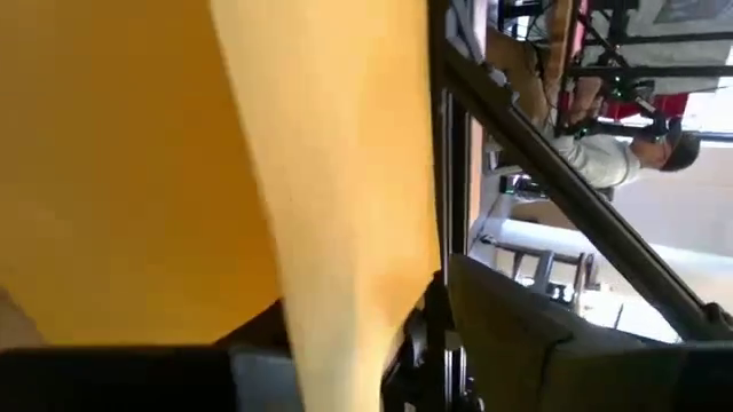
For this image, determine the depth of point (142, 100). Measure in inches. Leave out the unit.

4.1

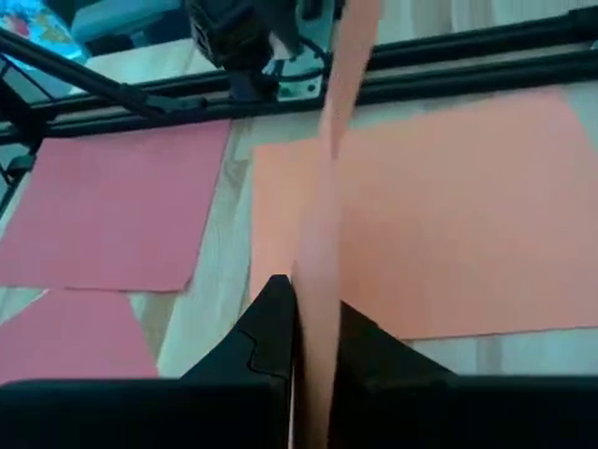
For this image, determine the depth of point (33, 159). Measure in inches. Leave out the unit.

22.5

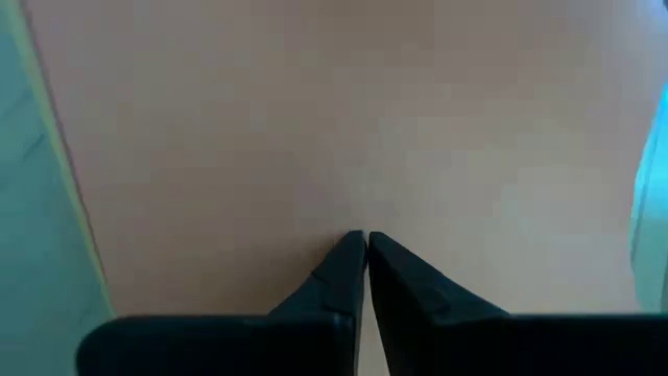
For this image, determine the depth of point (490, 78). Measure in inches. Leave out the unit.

4.4

